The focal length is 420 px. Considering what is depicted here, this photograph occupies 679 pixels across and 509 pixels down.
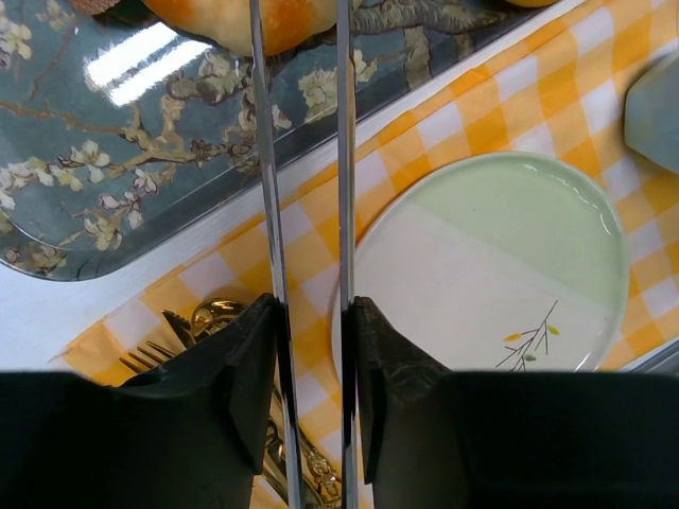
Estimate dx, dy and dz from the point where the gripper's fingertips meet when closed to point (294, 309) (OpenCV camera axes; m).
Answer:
(-0.016, 0.013, 0.095)

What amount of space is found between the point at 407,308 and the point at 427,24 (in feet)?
0.52

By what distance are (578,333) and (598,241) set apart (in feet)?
0.22

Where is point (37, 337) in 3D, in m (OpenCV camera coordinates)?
(-0.159, 0.043, 0.223)

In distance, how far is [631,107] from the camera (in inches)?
9.72

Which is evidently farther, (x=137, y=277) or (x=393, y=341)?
(x=137, y=277)

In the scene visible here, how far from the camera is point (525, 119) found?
0.24 m

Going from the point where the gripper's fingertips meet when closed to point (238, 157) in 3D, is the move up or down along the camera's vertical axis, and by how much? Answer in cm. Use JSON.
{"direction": "up", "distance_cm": 6.9}

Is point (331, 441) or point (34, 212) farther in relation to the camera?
point (331, 441)

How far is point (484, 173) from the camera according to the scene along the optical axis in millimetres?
241

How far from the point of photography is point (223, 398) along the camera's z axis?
3.29 inches

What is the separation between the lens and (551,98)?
9.41 inches

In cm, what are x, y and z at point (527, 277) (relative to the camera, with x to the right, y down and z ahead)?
(12.8, 1.2, 27.1)

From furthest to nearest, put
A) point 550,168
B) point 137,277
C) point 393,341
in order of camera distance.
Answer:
point 550,168 → point 137,277 → point 393,341

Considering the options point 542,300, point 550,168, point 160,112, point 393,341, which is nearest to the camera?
point 393,341

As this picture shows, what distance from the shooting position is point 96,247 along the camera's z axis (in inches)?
8.44

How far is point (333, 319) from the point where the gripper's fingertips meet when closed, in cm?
10.3

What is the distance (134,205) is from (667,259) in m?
0.35

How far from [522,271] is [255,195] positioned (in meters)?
0.18

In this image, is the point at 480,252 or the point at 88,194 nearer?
the point at 88,194

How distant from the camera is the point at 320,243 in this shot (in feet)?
0.77

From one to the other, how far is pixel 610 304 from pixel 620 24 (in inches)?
7.00

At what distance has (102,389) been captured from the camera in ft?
0.14

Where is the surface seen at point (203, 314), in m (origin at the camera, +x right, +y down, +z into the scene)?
(-0.071, 0.031, 0.230)

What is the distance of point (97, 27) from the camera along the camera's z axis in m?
0.18

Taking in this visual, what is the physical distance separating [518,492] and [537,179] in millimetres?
254

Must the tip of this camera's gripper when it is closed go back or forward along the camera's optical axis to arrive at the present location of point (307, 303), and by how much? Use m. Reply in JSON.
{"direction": "forward", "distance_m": 0.095}
